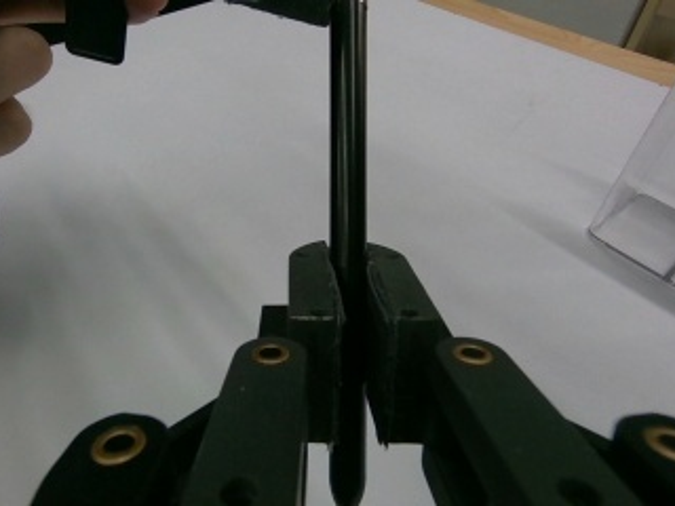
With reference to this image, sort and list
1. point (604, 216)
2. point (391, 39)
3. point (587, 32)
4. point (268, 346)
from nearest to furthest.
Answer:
1. point (268, 346)
2. point (604, 216)
3. point (391, 39)
4. point (587, 32)

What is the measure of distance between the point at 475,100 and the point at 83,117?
30.0 cm

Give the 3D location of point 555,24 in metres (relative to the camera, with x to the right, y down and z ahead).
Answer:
(0.631, -0.666, 1.375)

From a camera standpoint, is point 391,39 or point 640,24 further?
point 640,24

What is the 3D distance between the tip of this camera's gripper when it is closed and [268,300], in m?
0.118

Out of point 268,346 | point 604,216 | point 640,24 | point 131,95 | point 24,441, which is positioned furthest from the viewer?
point 640,24

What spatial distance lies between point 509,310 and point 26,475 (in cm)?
21.6

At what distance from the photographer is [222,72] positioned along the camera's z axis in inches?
15.17

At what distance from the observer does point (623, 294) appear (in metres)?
0.232

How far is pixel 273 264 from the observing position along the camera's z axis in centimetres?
24.0

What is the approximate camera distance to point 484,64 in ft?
1.304

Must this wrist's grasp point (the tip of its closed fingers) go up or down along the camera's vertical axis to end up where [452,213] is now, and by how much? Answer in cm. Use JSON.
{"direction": "up", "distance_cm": 3.1}

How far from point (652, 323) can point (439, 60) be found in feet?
0.907

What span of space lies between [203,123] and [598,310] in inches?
10.83

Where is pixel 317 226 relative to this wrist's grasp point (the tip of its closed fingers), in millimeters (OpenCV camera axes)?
(-12, -23, 148)

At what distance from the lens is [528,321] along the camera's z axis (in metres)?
0.220

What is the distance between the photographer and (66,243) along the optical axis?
245 mm

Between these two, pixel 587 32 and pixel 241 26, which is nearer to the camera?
pixel 241 26

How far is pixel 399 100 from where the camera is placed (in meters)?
0.356

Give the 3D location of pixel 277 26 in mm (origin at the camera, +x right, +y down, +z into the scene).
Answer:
(-60, -226, 452)

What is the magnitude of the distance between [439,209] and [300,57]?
220 mm

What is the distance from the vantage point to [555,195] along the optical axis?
282 mm

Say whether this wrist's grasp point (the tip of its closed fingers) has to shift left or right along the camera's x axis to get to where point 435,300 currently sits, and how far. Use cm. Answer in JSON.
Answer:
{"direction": "right", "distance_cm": 4.7}

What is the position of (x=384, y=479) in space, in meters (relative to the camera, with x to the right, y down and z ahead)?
(0.017, 0.084, 0.170)

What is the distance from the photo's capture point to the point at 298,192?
0.920ft

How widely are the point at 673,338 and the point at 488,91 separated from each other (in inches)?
8.85

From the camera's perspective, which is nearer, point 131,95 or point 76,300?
point 76,300
